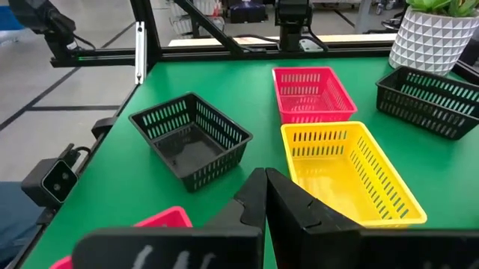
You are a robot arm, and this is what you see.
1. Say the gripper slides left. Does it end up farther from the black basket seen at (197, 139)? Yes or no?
No
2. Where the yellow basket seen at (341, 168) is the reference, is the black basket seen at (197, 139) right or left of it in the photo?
Left
